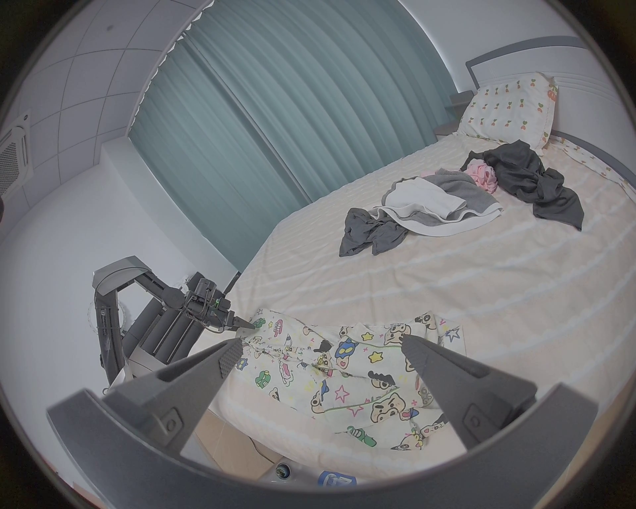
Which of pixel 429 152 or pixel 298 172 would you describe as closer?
pixel 429 152

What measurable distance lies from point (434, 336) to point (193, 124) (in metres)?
2.357

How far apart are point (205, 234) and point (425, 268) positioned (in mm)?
2607

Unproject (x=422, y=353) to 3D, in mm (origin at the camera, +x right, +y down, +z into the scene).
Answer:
(53, 50, 71)

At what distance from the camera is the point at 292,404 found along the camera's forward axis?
10.25 inches

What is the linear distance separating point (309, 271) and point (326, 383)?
1.331ft

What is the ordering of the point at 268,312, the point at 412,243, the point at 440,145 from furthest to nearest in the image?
the point at 440,145 → the point at 268,312 → the point at 412,243

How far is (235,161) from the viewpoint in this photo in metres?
1.515

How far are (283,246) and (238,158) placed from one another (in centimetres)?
119.4

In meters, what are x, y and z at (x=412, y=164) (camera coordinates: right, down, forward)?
(0.540, -0.510, 0.828)

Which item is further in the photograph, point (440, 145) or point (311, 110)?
point (311, 110)

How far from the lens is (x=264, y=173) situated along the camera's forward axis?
1.562 meters

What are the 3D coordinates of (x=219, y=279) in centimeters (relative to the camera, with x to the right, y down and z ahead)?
(-141.6, 35.2, 224.4)

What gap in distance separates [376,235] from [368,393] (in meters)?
0.393

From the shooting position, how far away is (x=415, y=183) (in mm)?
464

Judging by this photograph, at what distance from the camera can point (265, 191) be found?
5.519 feet

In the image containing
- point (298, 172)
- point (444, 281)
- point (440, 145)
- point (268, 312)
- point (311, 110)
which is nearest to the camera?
point (444, 281)

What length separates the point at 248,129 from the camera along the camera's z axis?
1.310m

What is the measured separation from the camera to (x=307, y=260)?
709 millimetres

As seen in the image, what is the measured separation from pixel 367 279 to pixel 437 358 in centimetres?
37.7

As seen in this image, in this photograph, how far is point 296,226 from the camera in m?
1.191

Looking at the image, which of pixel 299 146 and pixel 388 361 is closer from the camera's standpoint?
pixel 388 361

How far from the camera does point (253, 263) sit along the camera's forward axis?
3.675 feet
